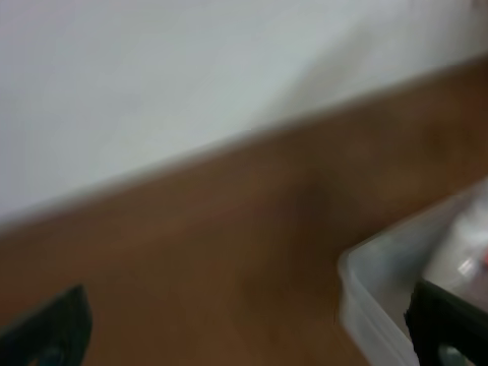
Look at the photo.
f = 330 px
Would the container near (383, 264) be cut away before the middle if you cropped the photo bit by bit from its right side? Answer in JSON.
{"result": "yes"}
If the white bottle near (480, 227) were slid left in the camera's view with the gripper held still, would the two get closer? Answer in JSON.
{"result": "yes"}
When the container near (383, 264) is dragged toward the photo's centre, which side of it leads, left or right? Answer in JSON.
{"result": "left"}
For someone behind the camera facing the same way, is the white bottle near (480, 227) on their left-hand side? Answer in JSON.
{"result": "no"}
